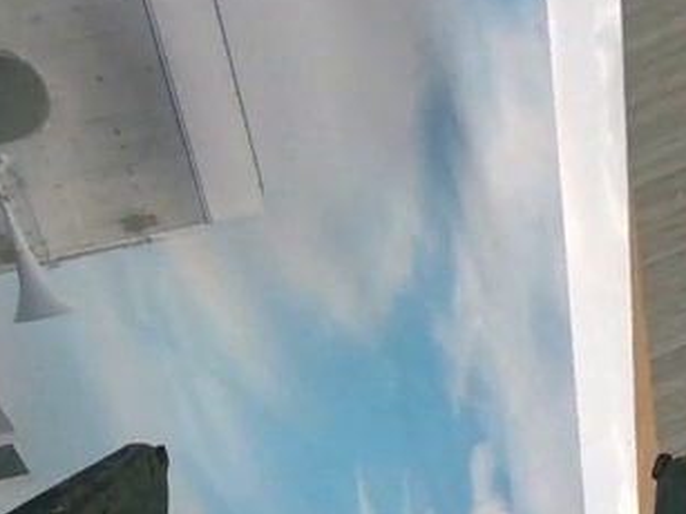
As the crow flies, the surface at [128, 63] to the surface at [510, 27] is 2.9 in.
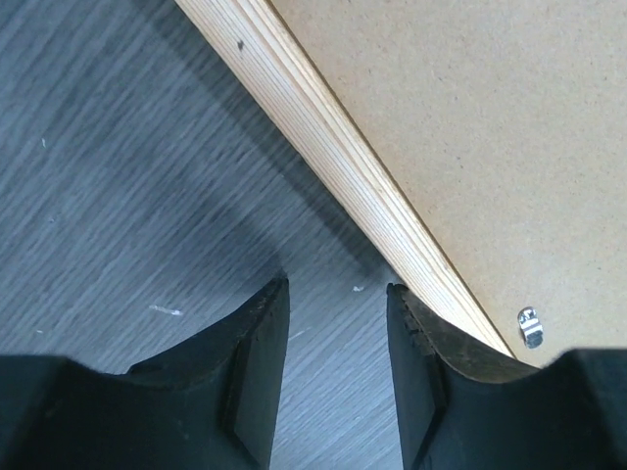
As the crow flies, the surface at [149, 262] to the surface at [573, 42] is 5.7 in.
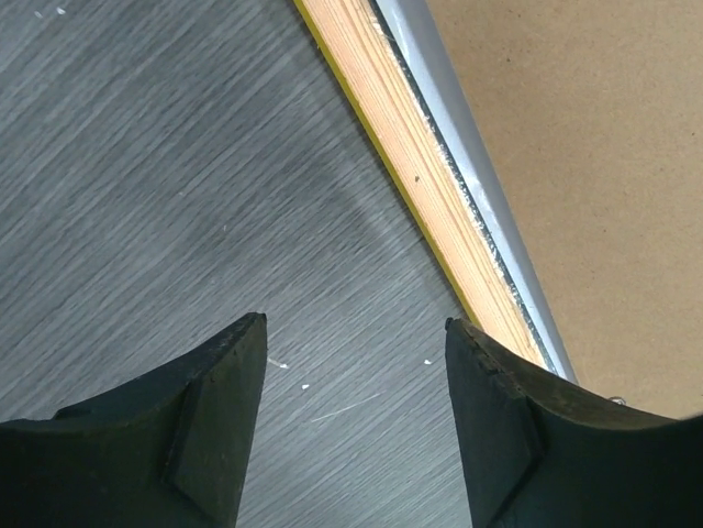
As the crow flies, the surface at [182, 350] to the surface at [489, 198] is 5.4 in.
